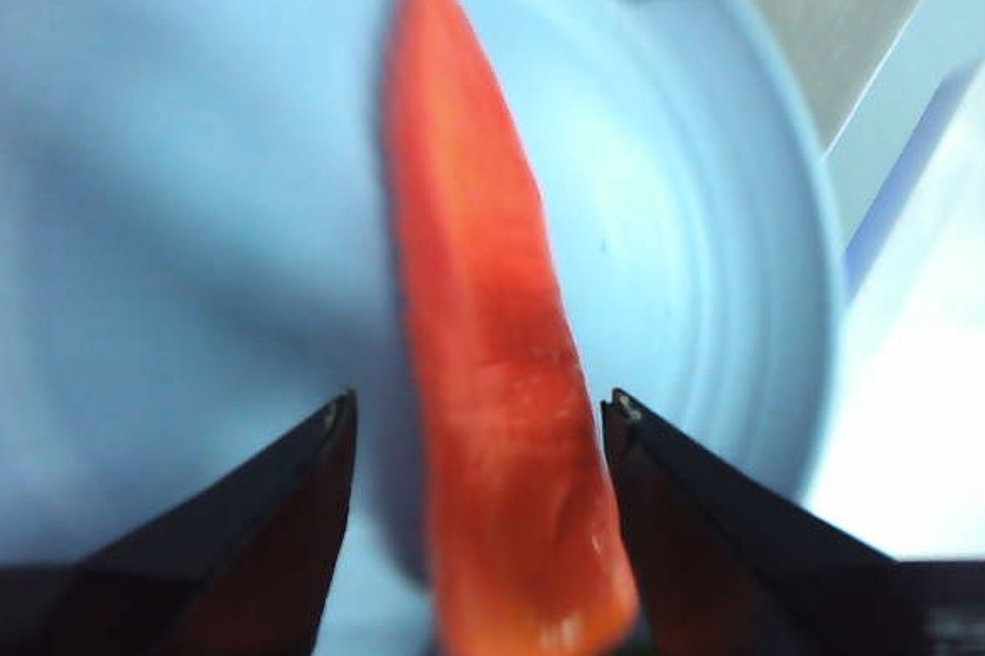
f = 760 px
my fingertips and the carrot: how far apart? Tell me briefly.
The gap between the jaw tips and the carrot is about 3 in.
